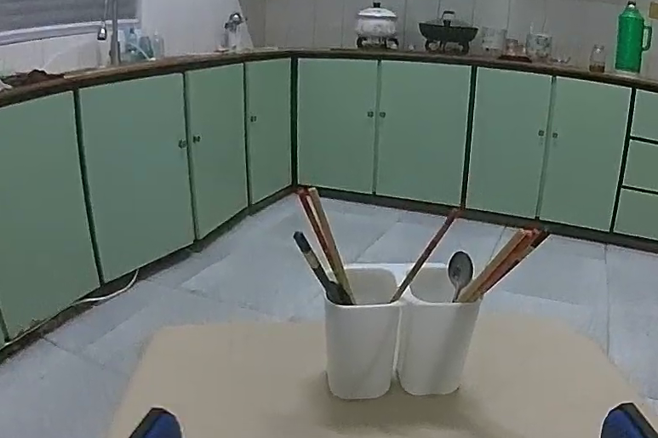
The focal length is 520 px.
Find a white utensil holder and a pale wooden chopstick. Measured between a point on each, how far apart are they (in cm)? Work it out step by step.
White utensil holder: at (435, 327), depth ~ 49.3 cm
Pale wooden chopstick: at (407, 285), depth ~ 49.0 cm
Gap in the image plane ~ 4.9 cm
Depth gap = 49.3 - 49.0 = 0.3 cm
Straight-line distance = sqrt(gap in the image plane**2 + depth gap**2) = sqrt(4.9**2 + 0.3**2) = 4.9 cm
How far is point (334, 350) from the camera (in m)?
0.501
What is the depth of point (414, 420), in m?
0.502
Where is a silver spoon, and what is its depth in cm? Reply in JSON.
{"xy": [459, 262], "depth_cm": 54.2}
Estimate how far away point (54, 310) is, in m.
1.442
